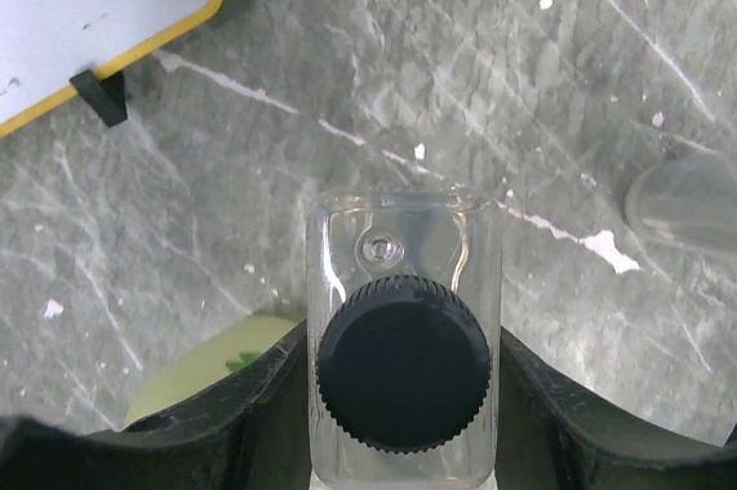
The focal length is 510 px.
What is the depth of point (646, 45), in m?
0.292
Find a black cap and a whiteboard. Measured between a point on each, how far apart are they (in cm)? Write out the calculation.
Black cap: pixel (403, 372), depth ≈ 10.8 cm
Whiteboard: pixel (75, 13), depth ≈ 26.4 cm
Difference in the image plane ≈ 23.6 cm
Depth difference = 26.4 − 10.8 = 15.6 cm
Total distance = √(difference in the image plane² + depth difference²) = √(23.6² + 15.6²) = 28.3 cm
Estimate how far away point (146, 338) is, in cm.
32.8
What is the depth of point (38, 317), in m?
0.329
